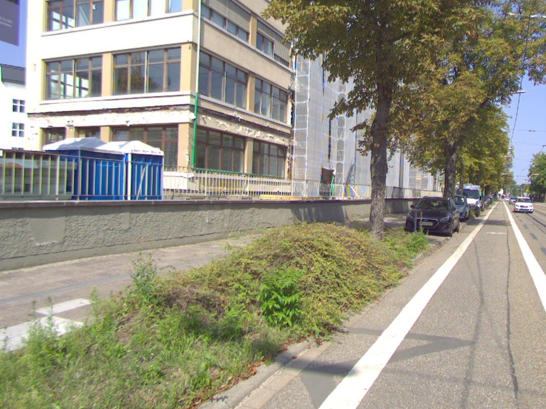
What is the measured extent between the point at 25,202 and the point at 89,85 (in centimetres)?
2323

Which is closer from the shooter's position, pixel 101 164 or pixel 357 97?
pixel 101 164

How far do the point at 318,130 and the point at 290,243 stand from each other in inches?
1188

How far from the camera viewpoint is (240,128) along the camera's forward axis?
28.3 m

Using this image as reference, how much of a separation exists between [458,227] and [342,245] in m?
13.6

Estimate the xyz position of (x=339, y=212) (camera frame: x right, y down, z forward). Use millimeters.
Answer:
(2977, 319, 19075)

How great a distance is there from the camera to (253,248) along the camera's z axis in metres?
6.17

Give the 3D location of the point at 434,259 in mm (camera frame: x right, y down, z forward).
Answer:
(3709, 1229, 9736)

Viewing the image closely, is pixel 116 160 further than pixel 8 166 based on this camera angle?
Yes

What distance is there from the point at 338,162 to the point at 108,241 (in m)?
35.1

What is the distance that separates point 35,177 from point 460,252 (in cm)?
967

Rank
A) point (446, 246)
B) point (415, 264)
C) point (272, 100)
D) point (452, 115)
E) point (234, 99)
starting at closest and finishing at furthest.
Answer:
point (415, 264) < point (446, 246) < point (452, 115) < point (234, 99) < point (272, 100)

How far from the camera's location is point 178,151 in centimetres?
2445

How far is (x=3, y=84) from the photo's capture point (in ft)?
256

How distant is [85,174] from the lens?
9.38 m

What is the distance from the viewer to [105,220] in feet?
27.5

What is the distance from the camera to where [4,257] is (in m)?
6.90

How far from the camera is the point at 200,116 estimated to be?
24747 millimetres

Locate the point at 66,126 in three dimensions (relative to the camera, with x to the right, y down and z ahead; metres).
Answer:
(-12.57, -4.68, 28.76)

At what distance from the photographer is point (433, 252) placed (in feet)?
36.6

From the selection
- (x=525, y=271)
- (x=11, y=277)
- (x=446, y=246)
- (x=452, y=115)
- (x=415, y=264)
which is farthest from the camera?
(x=452, y=115)

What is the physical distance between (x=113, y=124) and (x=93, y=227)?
20.4 meters
